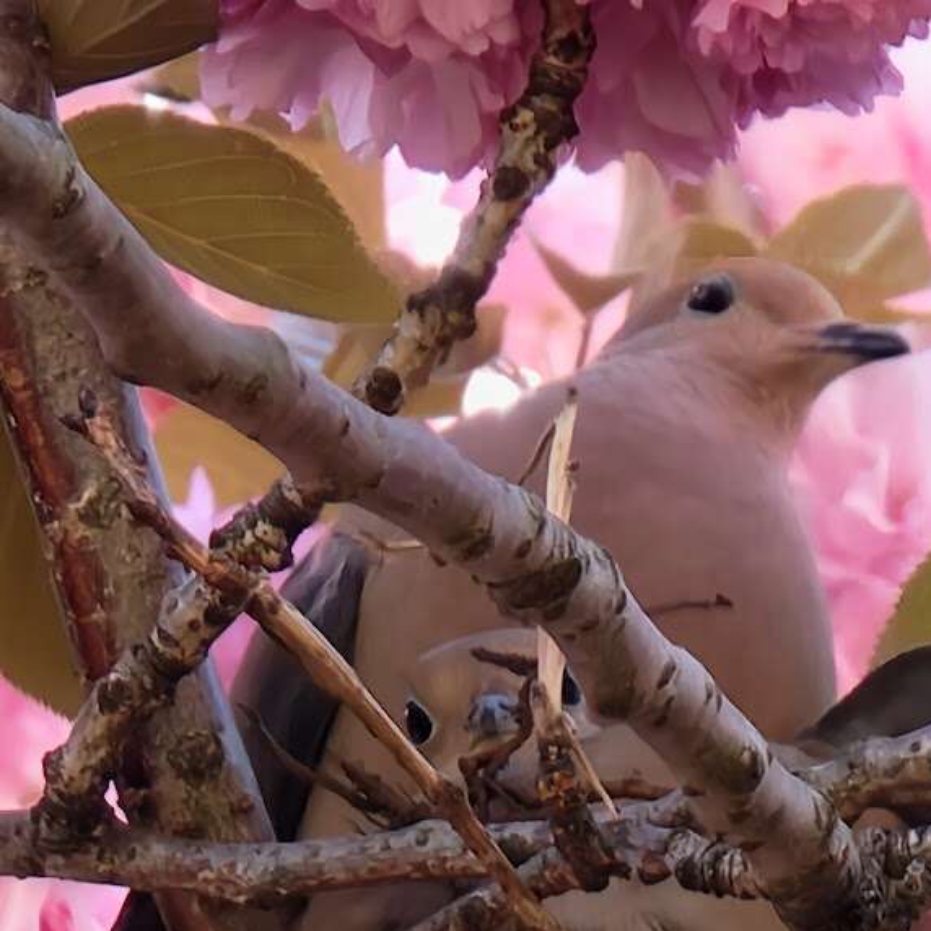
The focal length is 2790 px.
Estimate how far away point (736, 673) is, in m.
0.486
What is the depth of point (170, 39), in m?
0.453
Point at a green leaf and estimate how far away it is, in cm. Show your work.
Location: (235, 214)
Edge pixels: (75, 119), (394, 308)
Apparent size = √((394 - 75)² + (308 - 119)²) = 371 px
Actual size ≈ 6.2 cm
Depth = focal length · actual size / apparent size = 2790 · 6.2 / 371 = 46.6 cm
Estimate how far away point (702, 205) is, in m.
0.601
